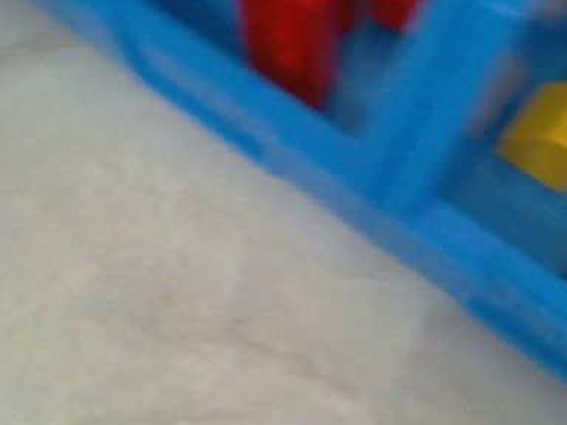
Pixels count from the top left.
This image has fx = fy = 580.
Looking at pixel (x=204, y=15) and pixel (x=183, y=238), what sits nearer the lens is pixel (x=183, y=238).
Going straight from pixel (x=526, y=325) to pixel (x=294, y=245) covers 9.5 cm.
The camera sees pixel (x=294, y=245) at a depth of 23.4 cm.
